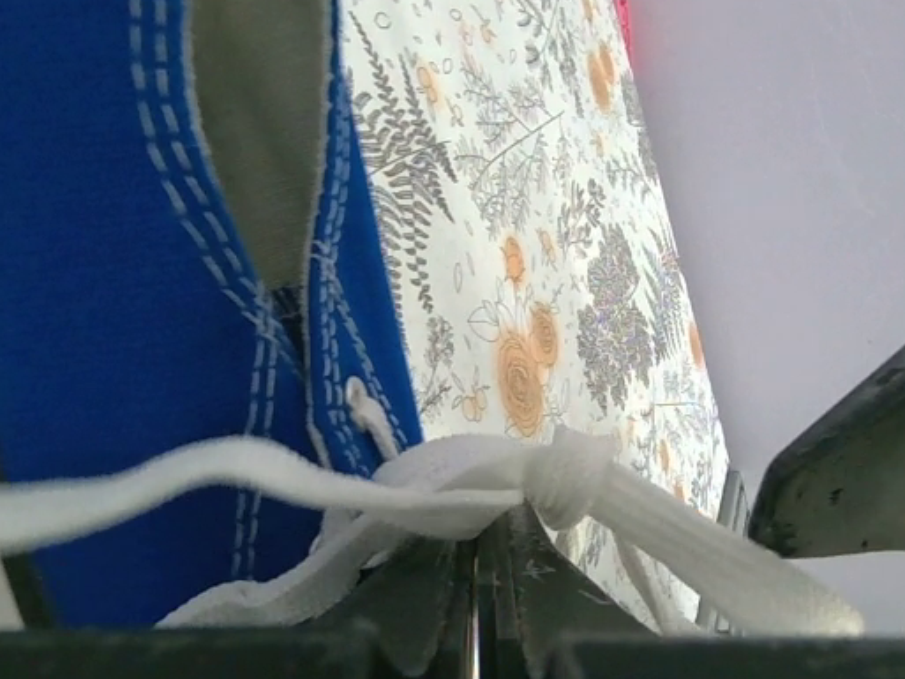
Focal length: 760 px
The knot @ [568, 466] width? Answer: About 1.1 centimetres across.
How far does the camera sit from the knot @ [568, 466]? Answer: 11.5 centimetres.
